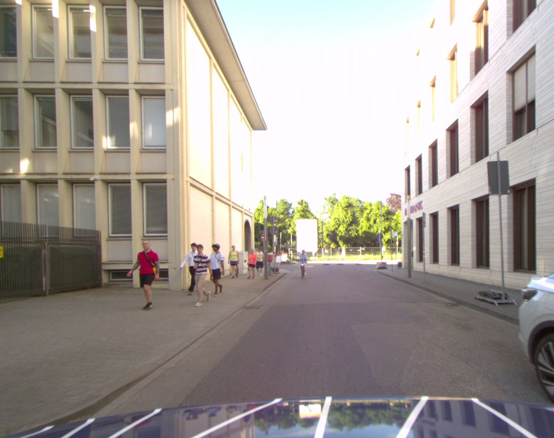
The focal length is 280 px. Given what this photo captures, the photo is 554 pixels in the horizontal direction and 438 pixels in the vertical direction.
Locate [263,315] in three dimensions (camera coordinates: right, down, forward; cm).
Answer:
(-30, 265, 771)

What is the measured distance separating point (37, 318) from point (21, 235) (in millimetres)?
2673

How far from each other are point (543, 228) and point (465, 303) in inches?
126

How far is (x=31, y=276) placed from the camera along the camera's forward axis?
9.18 metres

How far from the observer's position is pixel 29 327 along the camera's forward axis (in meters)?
6.80

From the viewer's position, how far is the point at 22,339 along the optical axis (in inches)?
235

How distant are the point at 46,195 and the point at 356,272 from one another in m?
16.5

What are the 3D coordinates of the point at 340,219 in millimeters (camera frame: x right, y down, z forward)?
(11052, 117, 46598)

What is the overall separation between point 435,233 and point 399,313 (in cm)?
1080

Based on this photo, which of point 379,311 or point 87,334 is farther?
point 379,311

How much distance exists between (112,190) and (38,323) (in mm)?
6244

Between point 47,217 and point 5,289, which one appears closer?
point 5,289

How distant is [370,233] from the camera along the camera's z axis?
2044 inches

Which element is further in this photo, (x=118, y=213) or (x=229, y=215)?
(x=229, y=215)

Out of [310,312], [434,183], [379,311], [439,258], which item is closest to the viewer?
[379,311]

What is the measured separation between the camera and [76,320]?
24.3ft

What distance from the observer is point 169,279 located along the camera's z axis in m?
11.2

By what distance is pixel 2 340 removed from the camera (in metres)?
5.93

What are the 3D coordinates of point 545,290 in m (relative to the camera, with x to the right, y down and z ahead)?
(3.14, 0.80, 2.73)

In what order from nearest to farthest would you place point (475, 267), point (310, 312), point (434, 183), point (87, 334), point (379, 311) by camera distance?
point (87, 334) → point (379, 311) → point (310, 312) → point (475, 267) → point (434, 183)

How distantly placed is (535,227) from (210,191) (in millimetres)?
13059

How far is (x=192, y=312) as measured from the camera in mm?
8270

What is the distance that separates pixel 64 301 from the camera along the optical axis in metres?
9.53
